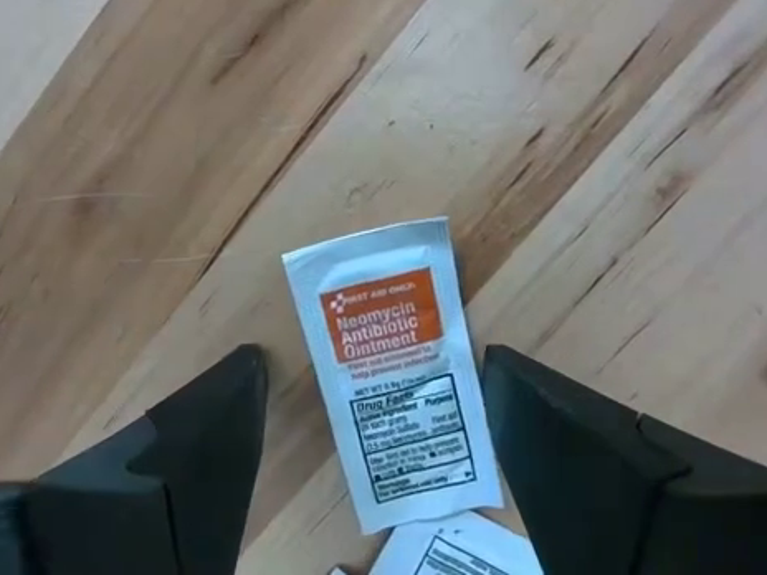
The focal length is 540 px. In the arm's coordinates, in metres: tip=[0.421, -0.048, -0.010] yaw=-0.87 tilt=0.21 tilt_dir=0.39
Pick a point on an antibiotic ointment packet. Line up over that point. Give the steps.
Antibiotic ointment packet: pixel (395, 372)
Going straight down, the gripper lands at: (380, 375)
Offset right in the picture ≈ -0.001 m
Offset up in the picture ≈ 0.007 m
Picture right, in the arm's axes = (cos(yaw), sin(yaw)) = (cos(-0.87), sin(-0.87)) = (0.645, -0.764)
Picture up, in the arm's axes = (-sin(yaw), cos(yaw)) = (0.764, 0.645)
Move = offset right × picture right + offset up × picture up = -0.001 × (0.645, -0.764) + 0.007 × (0.764, 0.645) = (0.005, 0.005) m
Goal = tip + move = (0.421, -0.048) + (0.005, 0.005) = (0.426, -0.043) m
Length of the move = √(0.005² + 0.005²) = 0.007 m
Already lined up (within 0.02 m)? 0.007 < 0.02, so yes
